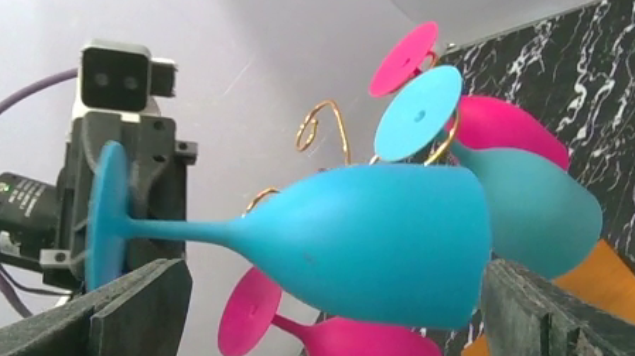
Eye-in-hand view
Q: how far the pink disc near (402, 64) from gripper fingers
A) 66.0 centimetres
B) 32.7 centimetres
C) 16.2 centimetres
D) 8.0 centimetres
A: B
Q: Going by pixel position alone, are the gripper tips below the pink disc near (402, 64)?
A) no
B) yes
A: B
